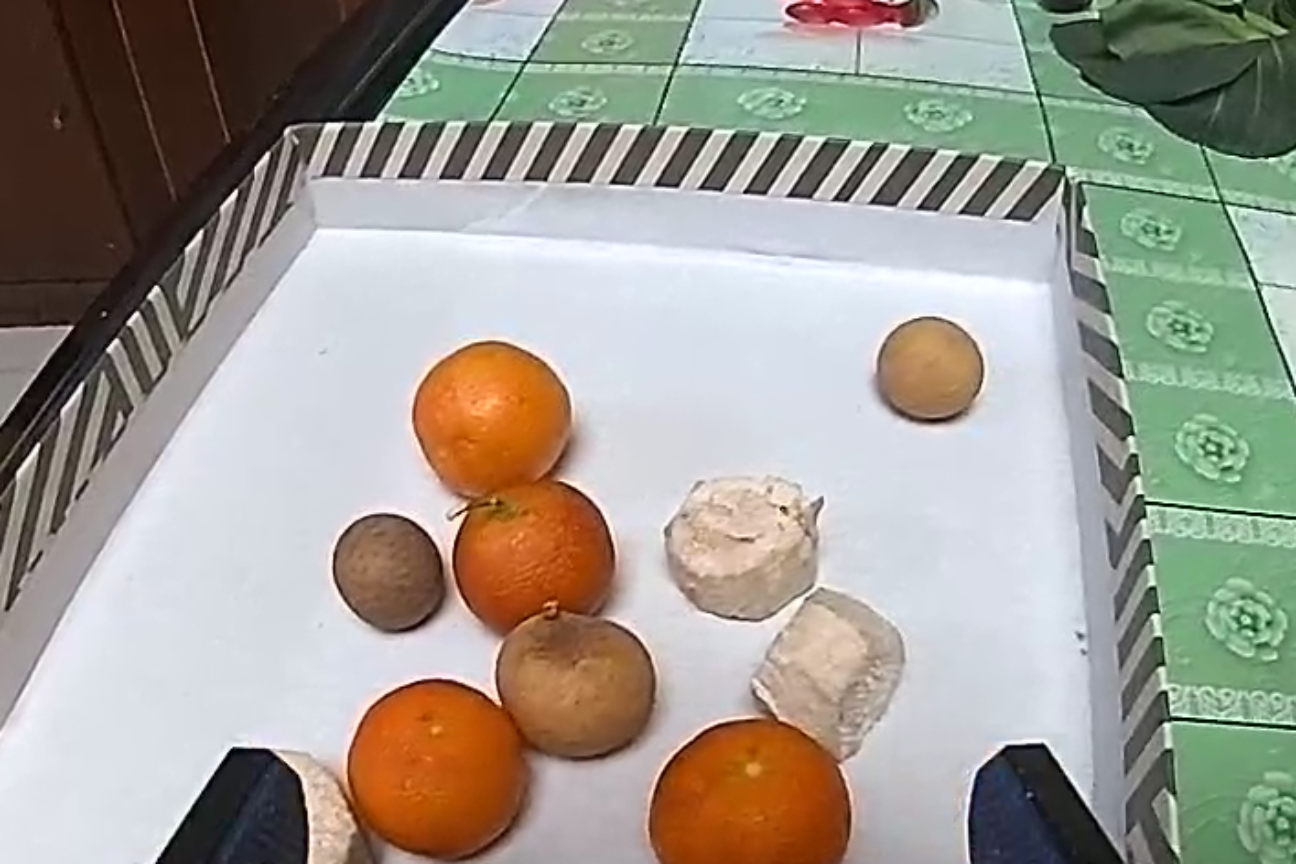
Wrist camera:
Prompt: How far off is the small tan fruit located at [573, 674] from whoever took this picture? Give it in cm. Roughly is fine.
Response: Looks like 19 cm.

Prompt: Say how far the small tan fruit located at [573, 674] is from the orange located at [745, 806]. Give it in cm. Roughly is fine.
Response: My estimate is 4 cm.

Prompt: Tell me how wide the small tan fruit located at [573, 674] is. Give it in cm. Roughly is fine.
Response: Around 3 cm, I'd say.

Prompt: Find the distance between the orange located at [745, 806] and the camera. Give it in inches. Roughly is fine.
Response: 7 in from the camera.

